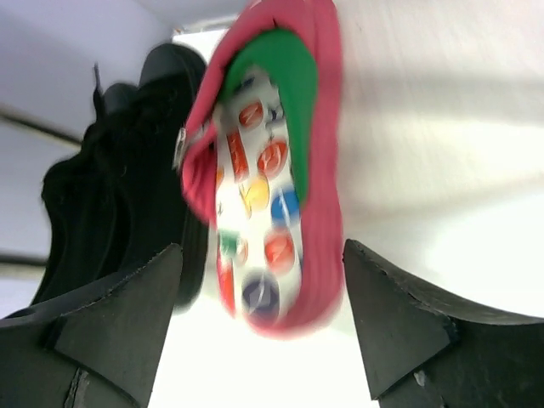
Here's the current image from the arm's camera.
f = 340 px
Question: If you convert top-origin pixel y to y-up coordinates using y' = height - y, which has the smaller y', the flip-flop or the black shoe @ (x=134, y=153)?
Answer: the black shoe

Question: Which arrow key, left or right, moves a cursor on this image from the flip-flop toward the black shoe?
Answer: left

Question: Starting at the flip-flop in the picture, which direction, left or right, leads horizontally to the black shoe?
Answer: left

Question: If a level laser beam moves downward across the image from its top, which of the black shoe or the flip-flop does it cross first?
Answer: the flip-flop

